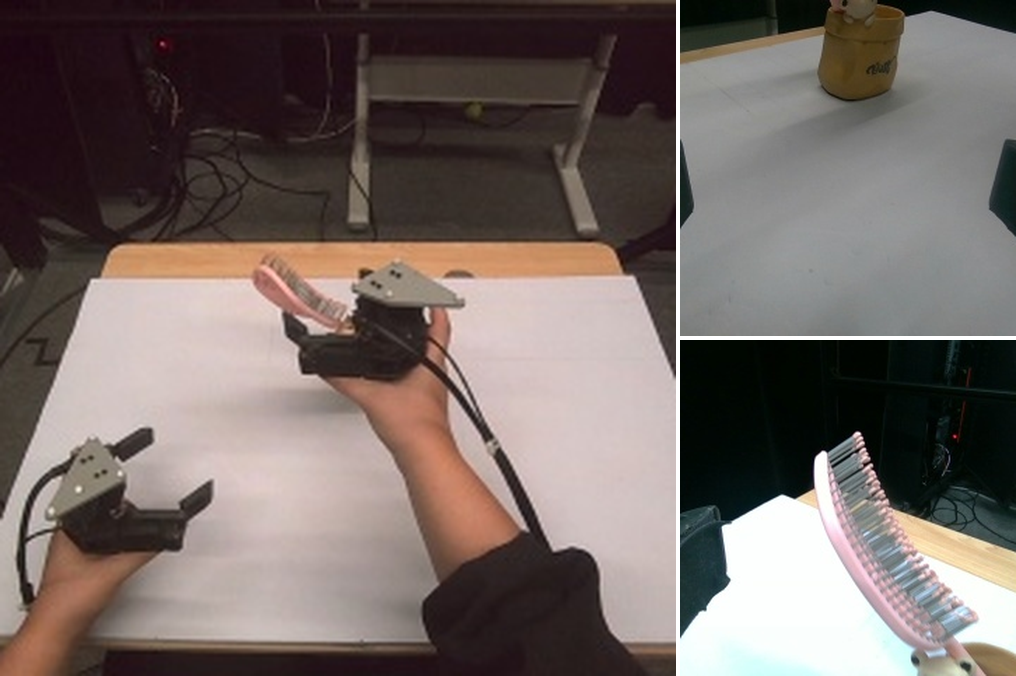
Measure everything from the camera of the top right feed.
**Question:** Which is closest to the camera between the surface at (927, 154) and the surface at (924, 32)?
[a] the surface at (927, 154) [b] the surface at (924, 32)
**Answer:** a

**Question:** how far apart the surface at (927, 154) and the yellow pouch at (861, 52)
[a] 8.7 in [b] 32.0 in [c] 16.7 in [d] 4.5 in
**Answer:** d

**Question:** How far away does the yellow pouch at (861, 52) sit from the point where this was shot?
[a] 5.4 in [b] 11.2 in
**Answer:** b

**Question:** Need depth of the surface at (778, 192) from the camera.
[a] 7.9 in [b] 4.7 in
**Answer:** a

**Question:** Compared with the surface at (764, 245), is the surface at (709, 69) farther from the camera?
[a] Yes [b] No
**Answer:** a

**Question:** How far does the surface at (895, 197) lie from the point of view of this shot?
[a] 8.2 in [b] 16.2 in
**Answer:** a

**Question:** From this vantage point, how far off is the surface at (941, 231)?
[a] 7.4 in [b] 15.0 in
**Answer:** a

